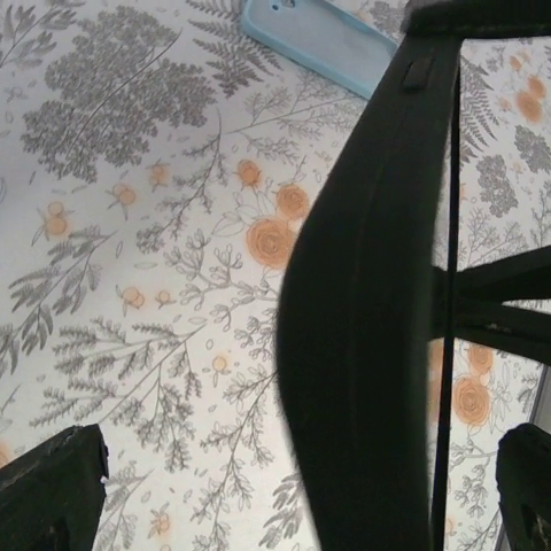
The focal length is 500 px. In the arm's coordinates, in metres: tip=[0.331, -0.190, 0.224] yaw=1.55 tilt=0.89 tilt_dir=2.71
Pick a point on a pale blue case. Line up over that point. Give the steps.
Pale blue case: at (308, 29)
Spot straight below the gripper: (134, 456)
Gap right in the picture ≈ 0.113 m
Gap up in the picture ≈ 0.355 m
Picture right, in the arm's axes = (cos(yaw), sin(yaw)) = (cos(1.55), sin(1.55)) = (0.021, 1.000)
Picture up, in the arm's axes = (-sin(yaw), cos(yaw)) = (-1.000, 0.021)
Move = gap right × picture right + gap up × picture up = 0.113 × (0.021, 1.000) + 0.355 × (-1.000, 0.021) = (-0.353, 0.120) m
New position = tip + move = (0.331, -0.190) + (-0.353, 0.120) = (-0.022, -0.070) m
Length of the move = √((-0.353)² + 0.120²) = 0.373 m
Lined up before the move (within 0.02 m)? 0.373 ≥ 0.02, so no
